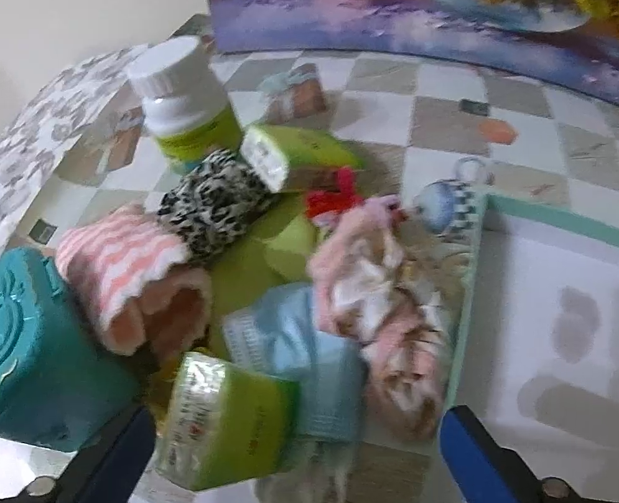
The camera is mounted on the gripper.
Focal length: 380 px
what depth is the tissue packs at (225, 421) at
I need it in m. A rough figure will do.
I'd estimate 0.12 meters.

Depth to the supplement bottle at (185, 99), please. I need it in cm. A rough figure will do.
The depth is 21 centimeters.

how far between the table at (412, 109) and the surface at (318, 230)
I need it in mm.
They're about 148 millimeters apart.

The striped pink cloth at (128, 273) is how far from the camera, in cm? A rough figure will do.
It's 15 centimeters away.

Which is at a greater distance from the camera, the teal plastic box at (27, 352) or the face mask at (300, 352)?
The face mask is farther.

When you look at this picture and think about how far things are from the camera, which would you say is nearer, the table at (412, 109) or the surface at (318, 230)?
The surface at (318, 230) is closer to the camera.

